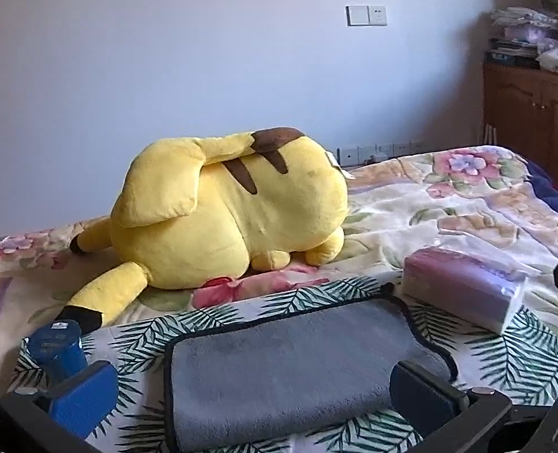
Q: Estimate depth: the spot at pixel (1,100). Answer in a sentence.
A: In camera coordinates, the spot at pixel (1,100) has a depth of 1.34 m.
Q: Say the depth of the spot at pixel (141,273). Answer in a sentence.
A: The spot at pixel (141,273) lies at roughly 0.59 m from the camera.
Q: Compute the depth of the spot at pixel (448,130) in camera coordinates. Answer in a sentence.
A: The spot at pixel (448,130) is at a depth of 1.78 m.
